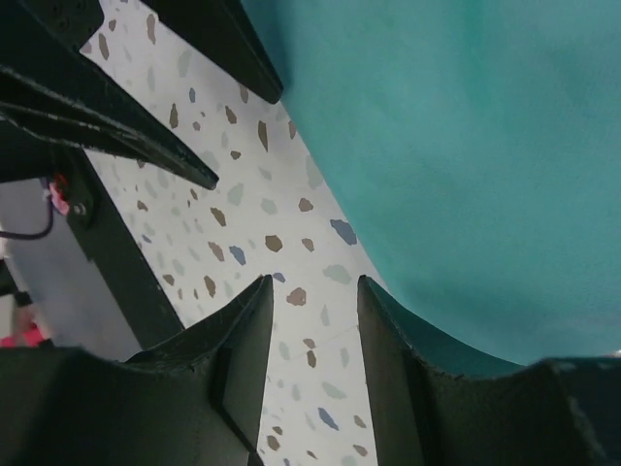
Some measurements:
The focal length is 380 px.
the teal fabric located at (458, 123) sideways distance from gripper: Right by 59 mm
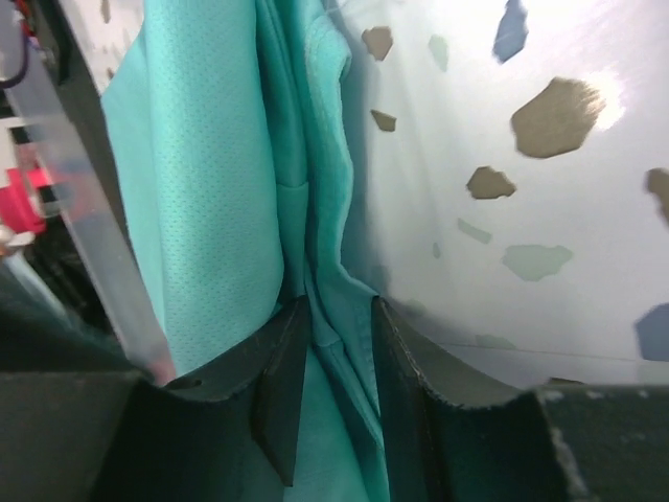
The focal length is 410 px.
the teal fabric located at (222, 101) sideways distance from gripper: Left by 31 mm
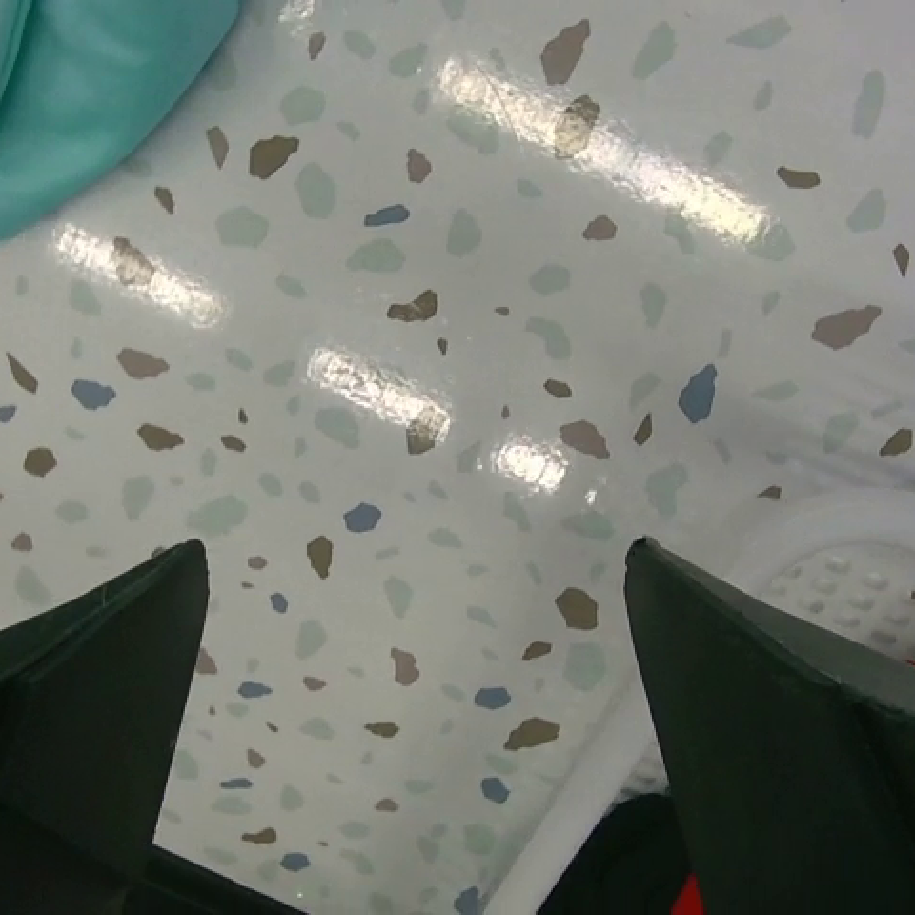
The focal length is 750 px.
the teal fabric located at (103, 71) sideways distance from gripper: Left by 98 mm
